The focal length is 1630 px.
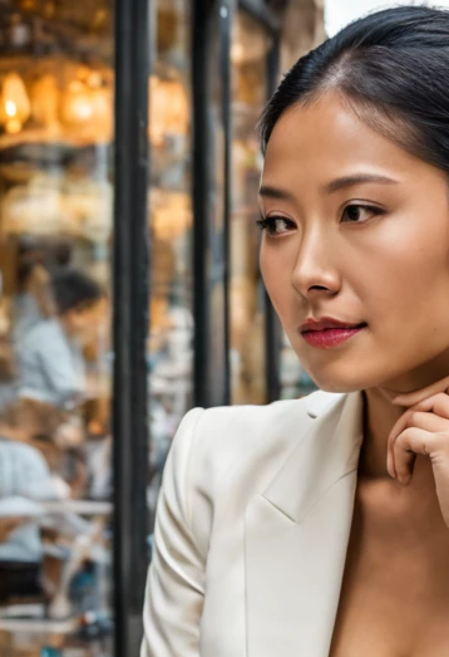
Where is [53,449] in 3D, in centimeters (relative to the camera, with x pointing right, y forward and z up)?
(-54, 517, -38)

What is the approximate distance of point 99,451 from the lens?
17.9ft

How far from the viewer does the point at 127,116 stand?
217 inches

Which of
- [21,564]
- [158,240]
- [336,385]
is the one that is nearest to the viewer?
[336,385]

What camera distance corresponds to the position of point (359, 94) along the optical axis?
5.81 feet

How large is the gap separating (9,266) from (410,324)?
3606mm

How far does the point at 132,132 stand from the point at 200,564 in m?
3.60

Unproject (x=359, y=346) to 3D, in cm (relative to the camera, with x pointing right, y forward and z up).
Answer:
(14, 173, -2)

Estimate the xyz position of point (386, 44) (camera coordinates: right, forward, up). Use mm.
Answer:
(180, 1825, 312)

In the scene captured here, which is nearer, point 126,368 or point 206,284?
point 126,368

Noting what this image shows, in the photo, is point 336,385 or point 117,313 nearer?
point 336,385

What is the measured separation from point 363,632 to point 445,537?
0.15 meters

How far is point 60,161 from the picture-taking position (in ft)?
18.0

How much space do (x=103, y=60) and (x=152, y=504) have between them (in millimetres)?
1517

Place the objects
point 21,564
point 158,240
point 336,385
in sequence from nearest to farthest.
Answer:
point 336,385, point 21,564, point 158,240

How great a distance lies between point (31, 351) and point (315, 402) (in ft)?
10.6

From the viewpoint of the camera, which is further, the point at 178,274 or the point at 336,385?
the point at 178,274

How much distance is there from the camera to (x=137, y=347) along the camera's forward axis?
17.8 ft

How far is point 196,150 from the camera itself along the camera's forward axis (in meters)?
6.43

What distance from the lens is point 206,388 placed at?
6.43 m

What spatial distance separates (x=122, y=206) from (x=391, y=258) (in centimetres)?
383

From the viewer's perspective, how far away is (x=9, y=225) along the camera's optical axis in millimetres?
5164

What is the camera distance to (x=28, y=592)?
4892mm
